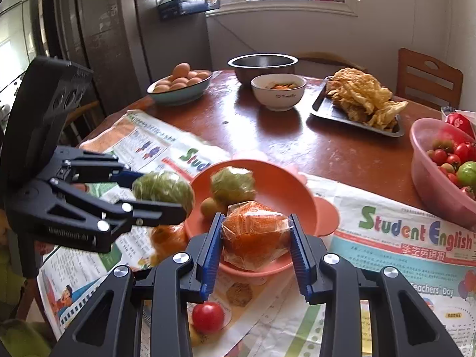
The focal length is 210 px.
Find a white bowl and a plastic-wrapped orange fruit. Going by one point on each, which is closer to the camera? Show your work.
White bowl: at (277, 100), depth ≈ 37.9 cm
Plastic-wrapped orange fruit: at (255, 231), depth ≈ 9.9 cm
Compare the depths: 9.9 < 37.9
Closer to the camera: plastic-wrapped orange fruit
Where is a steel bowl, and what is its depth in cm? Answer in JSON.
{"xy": [247, 67], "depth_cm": 45.1}
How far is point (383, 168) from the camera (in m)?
0.274
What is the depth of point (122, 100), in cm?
86.9
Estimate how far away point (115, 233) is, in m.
0.096
